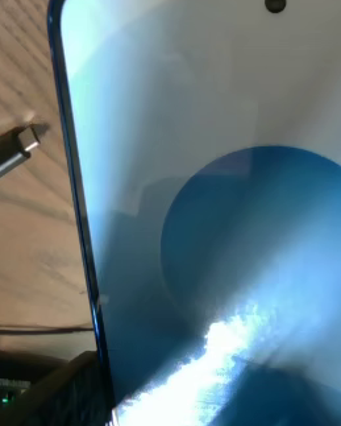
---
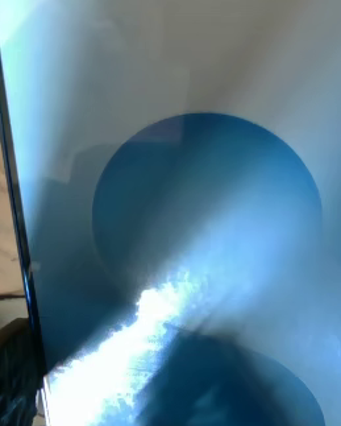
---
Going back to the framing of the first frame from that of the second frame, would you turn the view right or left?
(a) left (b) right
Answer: a
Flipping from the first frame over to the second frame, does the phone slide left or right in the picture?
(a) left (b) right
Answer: a
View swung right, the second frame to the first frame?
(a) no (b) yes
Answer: a
